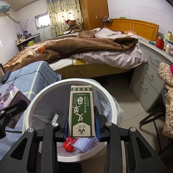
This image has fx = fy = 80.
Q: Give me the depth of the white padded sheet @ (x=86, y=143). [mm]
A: I'd estimate 148mm.
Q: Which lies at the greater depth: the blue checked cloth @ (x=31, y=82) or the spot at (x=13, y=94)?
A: Probably the blue checked cloth @ (x=31, y=82).
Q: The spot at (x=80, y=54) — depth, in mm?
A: Somewhere near 610mm.
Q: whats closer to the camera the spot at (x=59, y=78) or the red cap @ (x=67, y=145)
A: The red cap @ (x=67, y=145) is nearer the lens.
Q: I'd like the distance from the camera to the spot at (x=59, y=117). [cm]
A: Estimated at 8.6cm.
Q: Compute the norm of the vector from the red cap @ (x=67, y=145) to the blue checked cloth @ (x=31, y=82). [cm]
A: My estimate is 27.4cm.
